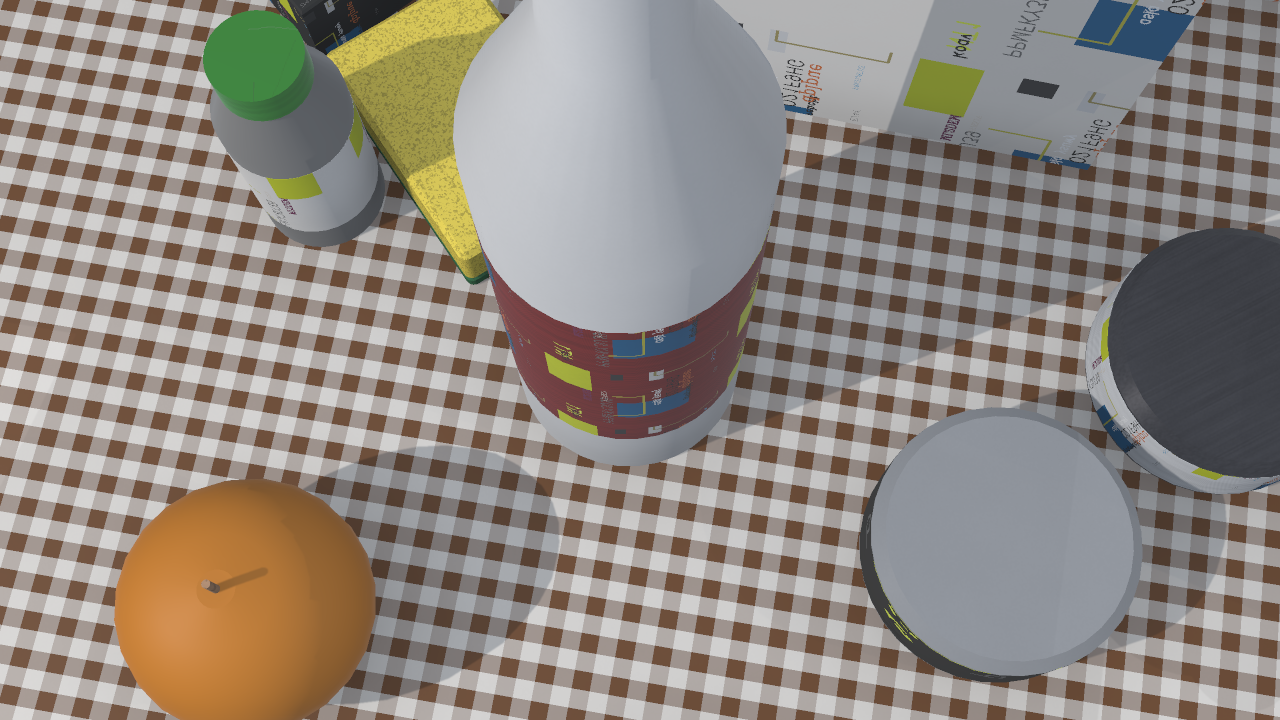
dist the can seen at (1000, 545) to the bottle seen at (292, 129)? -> 9.9 inches.
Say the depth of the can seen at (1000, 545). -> 18.2 inches.
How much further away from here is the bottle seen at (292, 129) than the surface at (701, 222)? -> 5.2 inches.
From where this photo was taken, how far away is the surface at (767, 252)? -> 20.8 inches.
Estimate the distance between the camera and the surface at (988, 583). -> 18.1 inches.
